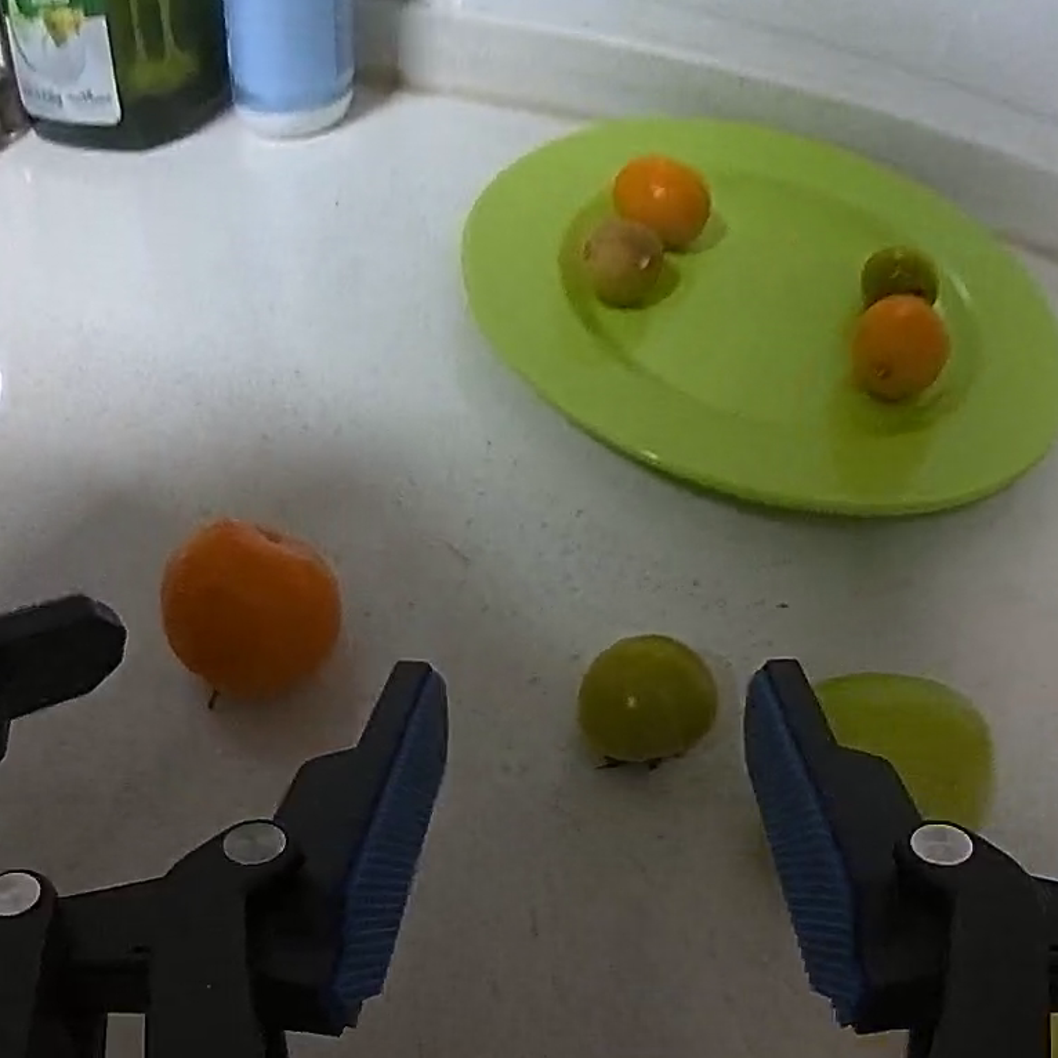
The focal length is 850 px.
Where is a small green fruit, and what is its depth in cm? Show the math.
Location: (647, 699)
Edge pixels: (576, 700), (718, 700)
Size in pixels = 718 - 576 = 142 px
Physical size ≈ 3.0 cm
Depth = focal length · physical size / size in pixels = 850 · 3.0 / 142 = 18.0 cm
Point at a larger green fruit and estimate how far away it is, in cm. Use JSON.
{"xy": [916, 741], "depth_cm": 14.5}
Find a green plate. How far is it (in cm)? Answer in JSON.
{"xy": [999, 347], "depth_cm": 28.5}
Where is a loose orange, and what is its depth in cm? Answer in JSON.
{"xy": [249, 609], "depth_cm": 16.3}
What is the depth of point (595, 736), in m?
0.176
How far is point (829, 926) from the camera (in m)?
0.074
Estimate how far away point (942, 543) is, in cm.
23.9
